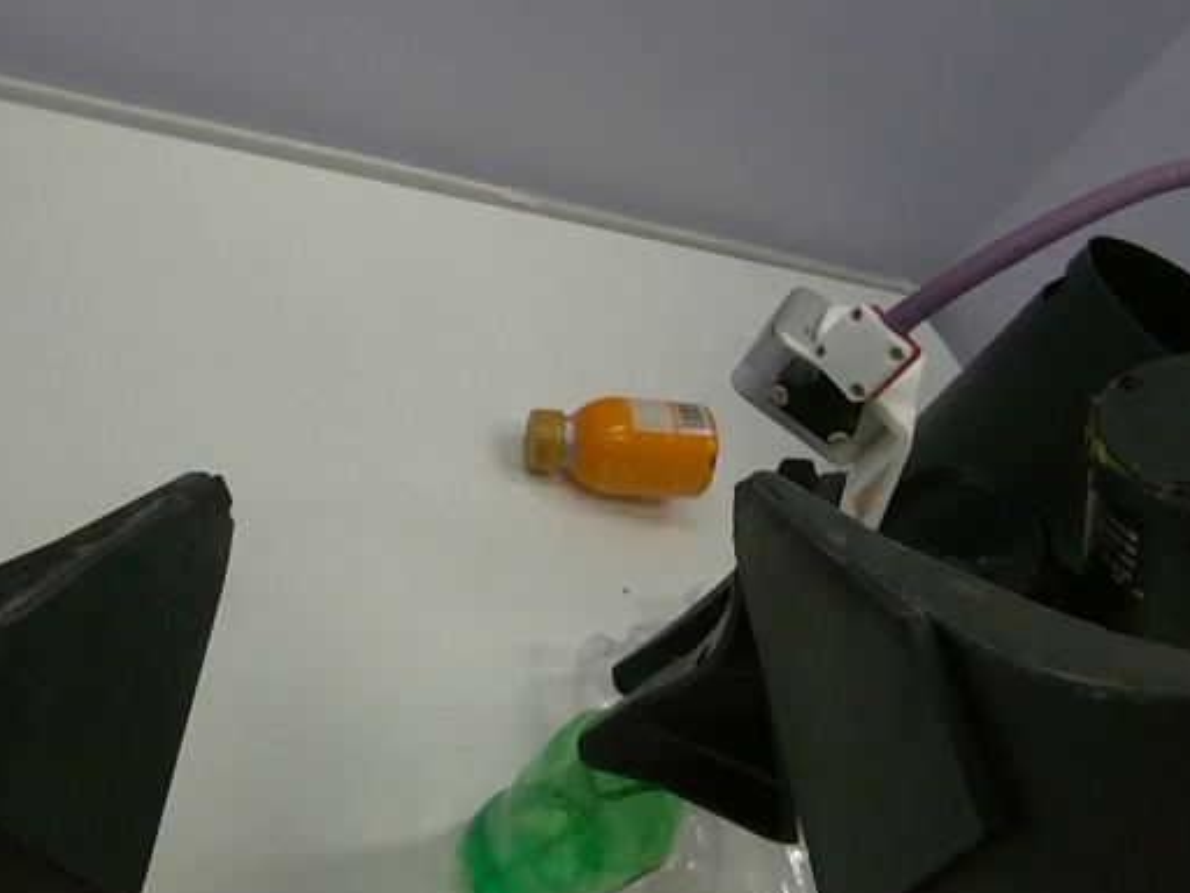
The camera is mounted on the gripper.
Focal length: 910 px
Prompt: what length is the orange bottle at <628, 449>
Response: 12.2 cm.

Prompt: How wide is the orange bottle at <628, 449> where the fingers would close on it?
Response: 6.1 cm.

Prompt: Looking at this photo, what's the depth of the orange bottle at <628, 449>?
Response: 56.6 cm.

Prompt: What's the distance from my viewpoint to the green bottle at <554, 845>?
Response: 35.8 cm.

